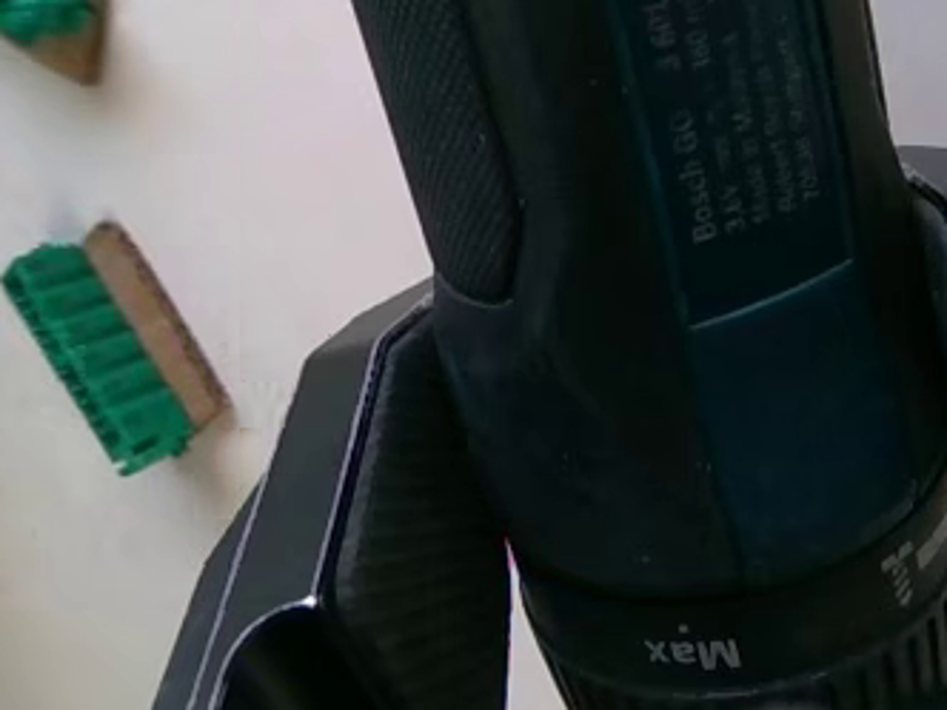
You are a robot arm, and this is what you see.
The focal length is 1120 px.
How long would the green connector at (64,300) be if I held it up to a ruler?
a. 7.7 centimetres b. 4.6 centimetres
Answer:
b
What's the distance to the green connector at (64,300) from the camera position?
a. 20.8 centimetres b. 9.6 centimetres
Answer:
a
